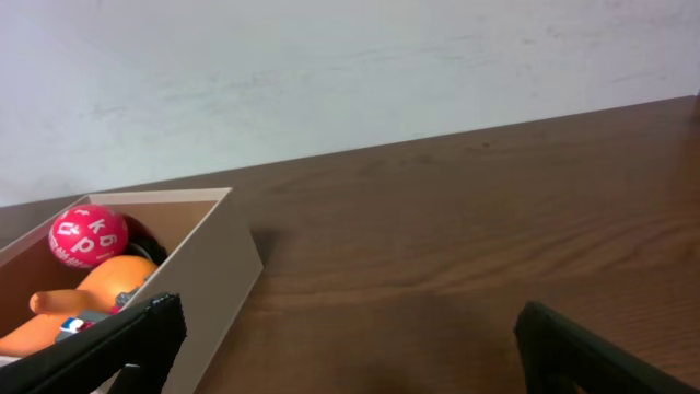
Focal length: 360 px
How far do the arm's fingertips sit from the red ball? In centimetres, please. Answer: 34.5 cm.
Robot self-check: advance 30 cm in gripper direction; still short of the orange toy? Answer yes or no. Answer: No.
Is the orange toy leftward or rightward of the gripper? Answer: Left.
